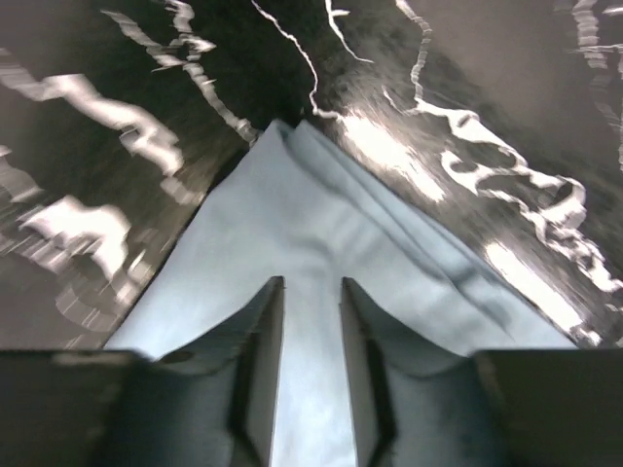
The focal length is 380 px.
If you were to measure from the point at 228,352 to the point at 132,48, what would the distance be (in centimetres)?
11.6

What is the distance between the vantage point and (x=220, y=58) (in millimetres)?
137

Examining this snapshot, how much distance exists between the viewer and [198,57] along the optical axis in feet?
0.446

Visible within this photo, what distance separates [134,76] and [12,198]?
0.077 m

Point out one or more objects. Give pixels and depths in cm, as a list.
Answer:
- cloth (292,209): 16.7 cm

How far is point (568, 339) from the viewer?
217 millimetres

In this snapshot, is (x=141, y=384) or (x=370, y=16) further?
(x=370, y=16)

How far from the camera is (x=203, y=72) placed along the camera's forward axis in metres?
0.138

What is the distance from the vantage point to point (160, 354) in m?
0.200

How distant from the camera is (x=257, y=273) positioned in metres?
0.182

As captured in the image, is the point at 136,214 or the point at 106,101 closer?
the point at 106,101

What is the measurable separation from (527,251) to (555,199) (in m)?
0.028

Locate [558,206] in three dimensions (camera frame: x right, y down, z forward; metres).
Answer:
(0.113, -0.014, 0.176)

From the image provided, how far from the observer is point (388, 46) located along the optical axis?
138 millimetres

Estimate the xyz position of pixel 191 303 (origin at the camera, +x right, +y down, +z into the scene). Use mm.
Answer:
(-61, 32, 188)

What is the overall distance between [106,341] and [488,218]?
0.202 metres

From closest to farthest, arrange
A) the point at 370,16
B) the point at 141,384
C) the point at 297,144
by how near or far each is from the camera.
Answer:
the point at 141,384, the point at 370,16, the point at 297,144

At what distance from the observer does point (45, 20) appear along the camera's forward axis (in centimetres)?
12.7
